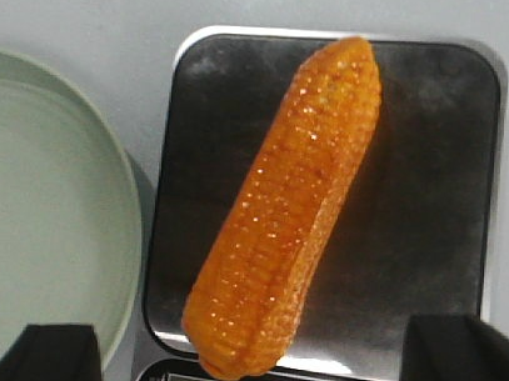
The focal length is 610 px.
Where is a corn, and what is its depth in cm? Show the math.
Pixel: (244, 305)
Opposite edges: (213, 375), (369, 45)
Span in pixels = sqrt((369 - 213)**2 + (375 - 45)**2) = 365 px
Actual span ~ 13.6 cm
Depth = focal length * actual span / span in pixels = 610 * 13.6 / 365 = 22.7 cm
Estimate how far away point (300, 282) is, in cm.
22.6
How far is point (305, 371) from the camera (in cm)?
25.6
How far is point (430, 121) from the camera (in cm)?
25.4
